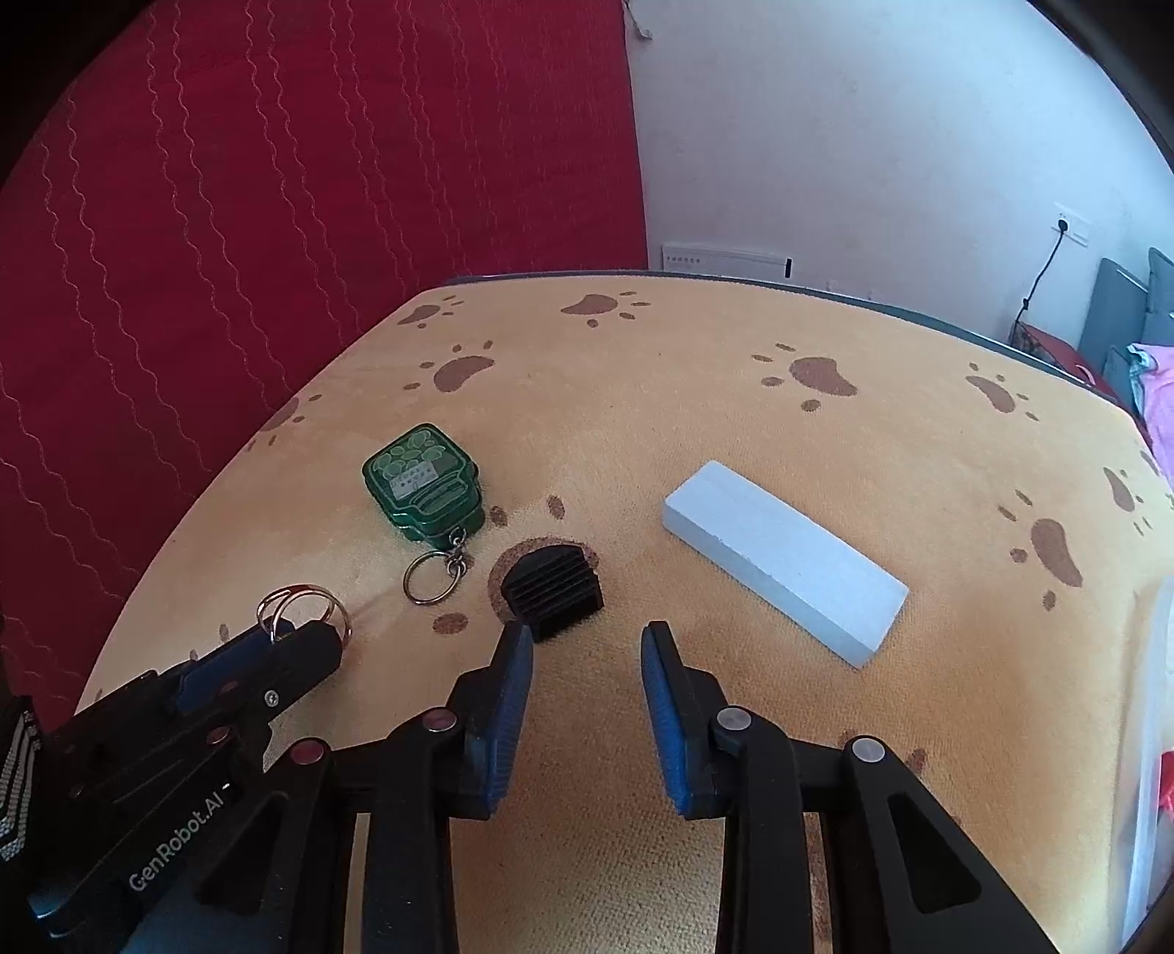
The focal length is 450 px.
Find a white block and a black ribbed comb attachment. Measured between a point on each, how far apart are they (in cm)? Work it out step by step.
White block: at (780, 563), depth ≈ 13.8 cm
Black ribbed comb attachment: at (555, 591), depth ≈ 14.7 cm
Gap across the image ≈ 7.4 cm
Depth gap = 14.7 − 13.8 = 0.9 cm
Total distance = √(gap across the image² + depth gap²) = √(7.4² + 0.9²) = 7.5 cm
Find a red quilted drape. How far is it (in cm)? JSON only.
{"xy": [295, 220], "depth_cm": 26.4}
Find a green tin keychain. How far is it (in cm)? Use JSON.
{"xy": [425, 479], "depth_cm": 17.9}
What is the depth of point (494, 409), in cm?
23.8
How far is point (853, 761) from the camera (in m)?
0.060
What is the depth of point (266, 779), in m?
0.055
